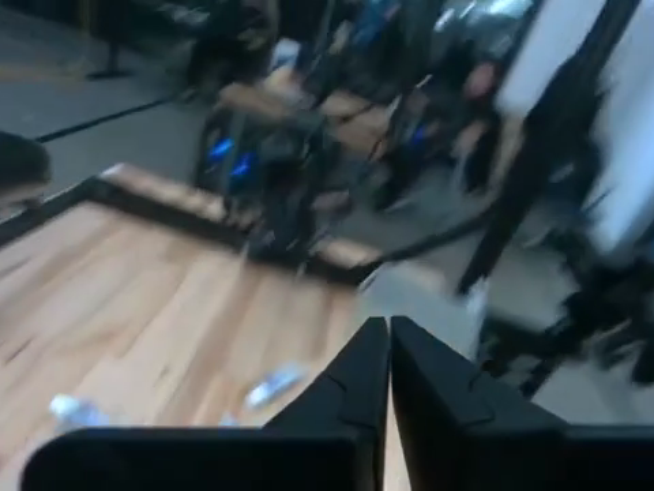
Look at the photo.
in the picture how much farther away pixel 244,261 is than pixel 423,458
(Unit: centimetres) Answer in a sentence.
Seen from the camera, pixel 244,261 lies further off than pixel 423,458 by about 75 cm.
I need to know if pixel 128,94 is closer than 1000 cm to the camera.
Yes.
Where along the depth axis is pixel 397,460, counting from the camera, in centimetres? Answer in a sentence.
Along the camera's viewing axis, pixel 397,460 is 54 cm out.
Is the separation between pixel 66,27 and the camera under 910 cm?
Yes.
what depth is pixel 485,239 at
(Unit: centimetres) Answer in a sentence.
From the viewpoint of this photo, pixel 485,239 is 77 cm away.
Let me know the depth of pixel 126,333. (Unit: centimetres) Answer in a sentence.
Seen from the camera, pixel 126,333 lies at a depth of 59 cm.
